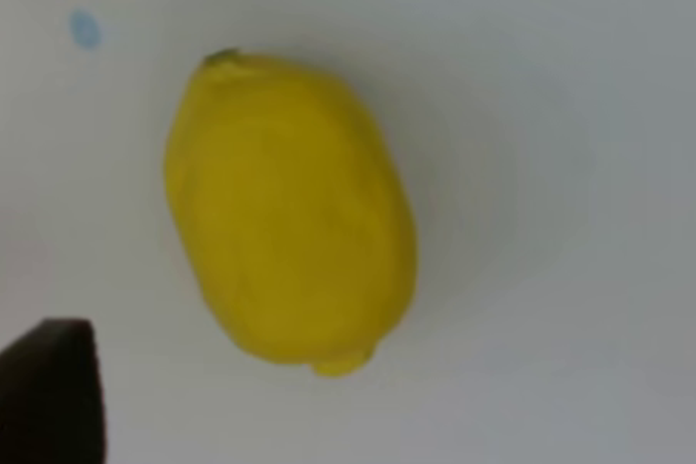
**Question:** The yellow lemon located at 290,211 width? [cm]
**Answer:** Just about 5.7 cm.

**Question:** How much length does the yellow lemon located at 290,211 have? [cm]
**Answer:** close to 9.0 cm

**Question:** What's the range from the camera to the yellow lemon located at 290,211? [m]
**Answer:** It's about 0.226 m away.

